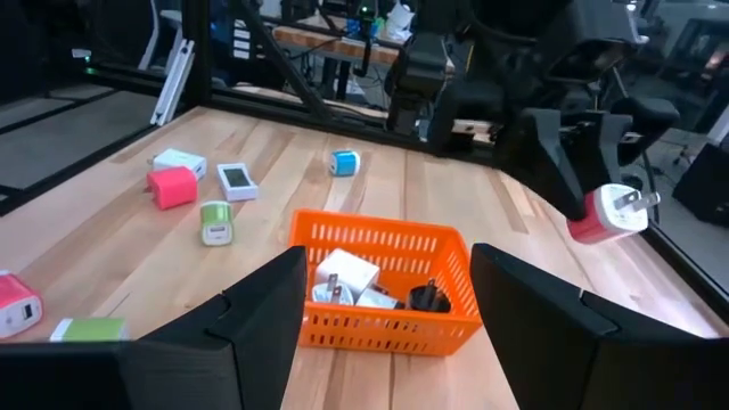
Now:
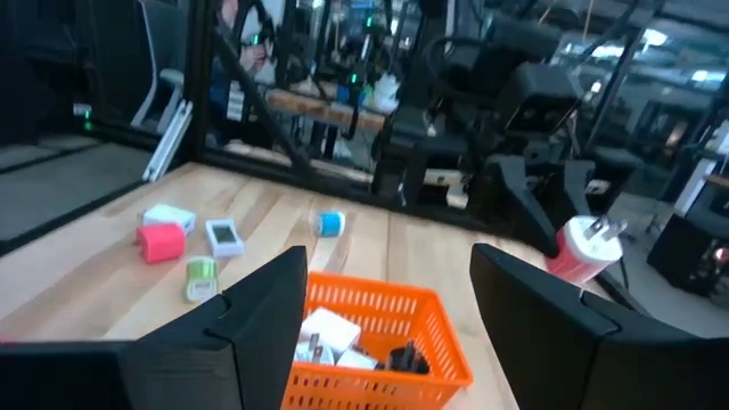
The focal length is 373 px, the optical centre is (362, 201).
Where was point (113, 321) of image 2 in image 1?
[132, 266]
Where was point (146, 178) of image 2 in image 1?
[154, 123]
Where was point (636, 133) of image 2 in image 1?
[672, 56]
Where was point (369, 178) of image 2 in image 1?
[384, 115]
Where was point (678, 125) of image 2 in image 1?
[720, 47]
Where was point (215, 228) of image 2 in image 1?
[227, 172]
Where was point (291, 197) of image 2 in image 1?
[303, 138]
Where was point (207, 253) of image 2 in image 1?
[221, 197]
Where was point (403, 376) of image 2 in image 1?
[424, 314]
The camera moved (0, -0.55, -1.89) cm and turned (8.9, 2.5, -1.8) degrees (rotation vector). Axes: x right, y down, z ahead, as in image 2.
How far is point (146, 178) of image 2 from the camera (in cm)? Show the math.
Match in image 1: (154, 123)
Lens distortion: small
Without the rotation = (154, 123) rotated by (-8.9, -2.5, 1.8) degrees = (139, 174)
Parallax in x = 139 - 146 = -7 px, too small to triangulate
Estimated depth ≈ 57.4 cm
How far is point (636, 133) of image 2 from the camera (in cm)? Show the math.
Match in image 1: (672, 56)
Lens distortion: small
Without the rotation = (672, 56) rotated by (-8.9, -2.5, 1.8) degrees = (636, 132)
Parallax in y = 132 - 133 = -1 px, too small to triangulate
Estimated depth ≈ 411.7 cm
